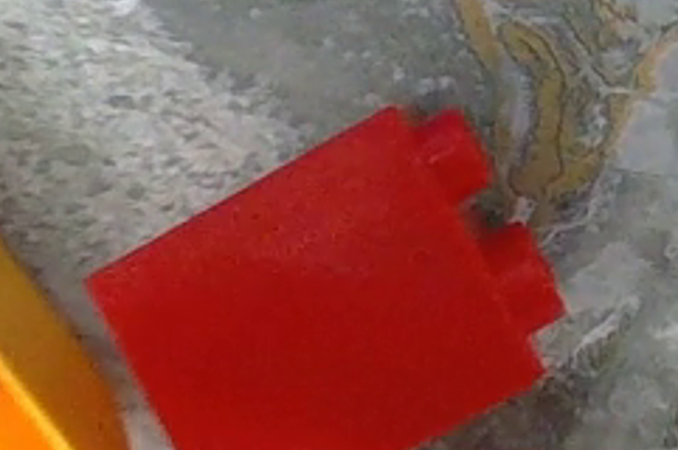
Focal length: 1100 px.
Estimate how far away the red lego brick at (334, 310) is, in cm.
11.1
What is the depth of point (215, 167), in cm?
14.7
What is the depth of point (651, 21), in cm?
13.9
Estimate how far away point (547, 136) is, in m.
0.141
